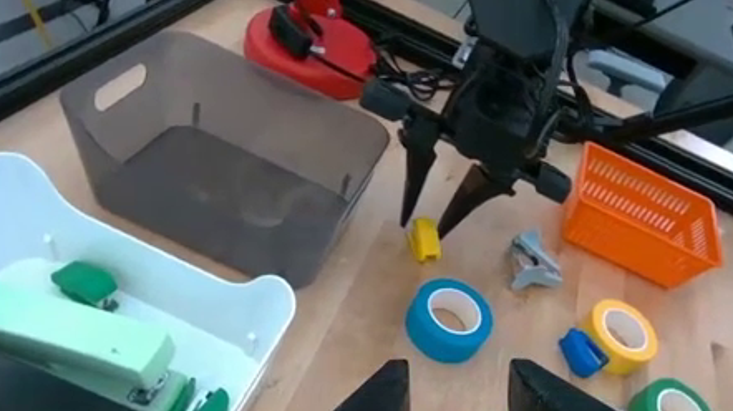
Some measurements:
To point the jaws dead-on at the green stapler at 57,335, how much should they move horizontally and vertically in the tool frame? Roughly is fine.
left 187 mm / down 60 mm
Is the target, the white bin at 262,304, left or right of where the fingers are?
left
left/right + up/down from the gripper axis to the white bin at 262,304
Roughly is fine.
left 95 mm / down 62 mm
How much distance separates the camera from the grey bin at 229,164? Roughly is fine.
around 456 mm
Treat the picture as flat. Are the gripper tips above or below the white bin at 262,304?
below
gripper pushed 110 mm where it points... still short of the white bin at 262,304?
yes
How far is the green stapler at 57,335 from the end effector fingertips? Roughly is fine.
around 244 mm
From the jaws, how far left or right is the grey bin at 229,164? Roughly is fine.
left 163 mm
